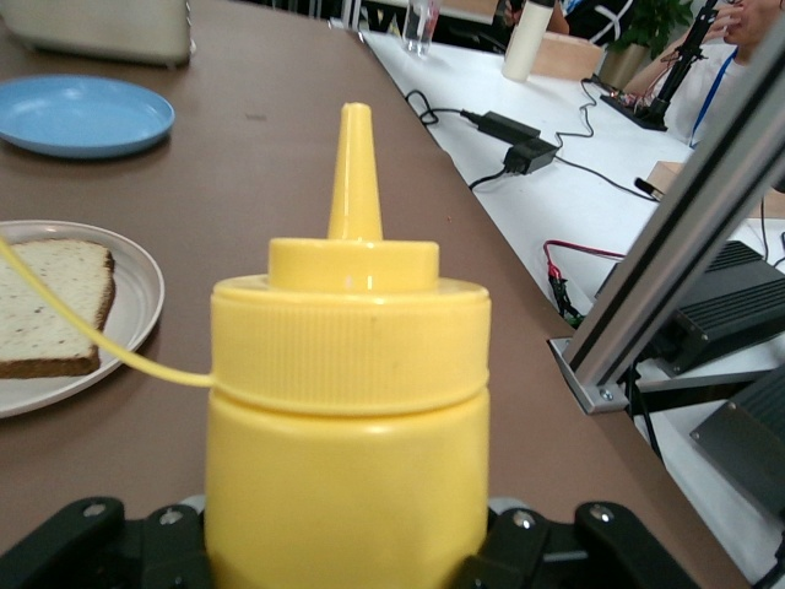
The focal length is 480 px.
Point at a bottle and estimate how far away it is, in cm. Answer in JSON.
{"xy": [347, 428], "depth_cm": 7.9}
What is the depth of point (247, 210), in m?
0.521
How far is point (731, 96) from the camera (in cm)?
28.5
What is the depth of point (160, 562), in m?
0.093
